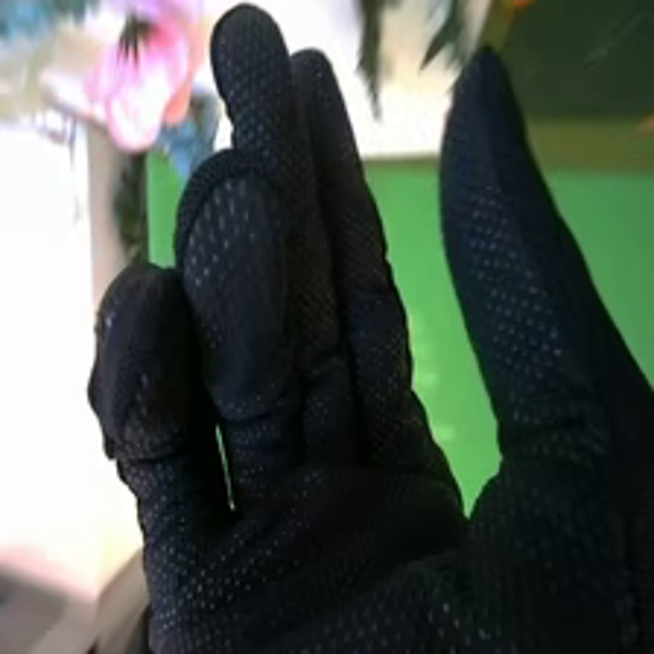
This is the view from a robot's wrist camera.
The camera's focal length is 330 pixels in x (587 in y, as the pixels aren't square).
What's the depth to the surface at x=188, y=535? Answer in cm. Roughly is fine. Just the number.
7
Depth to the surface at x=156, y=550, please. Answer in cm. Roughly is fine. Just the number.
7
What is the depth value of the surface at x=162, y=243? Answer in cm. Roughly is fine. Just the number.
71
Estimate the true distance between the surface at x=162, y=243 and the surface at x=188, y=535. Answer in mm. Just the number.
731
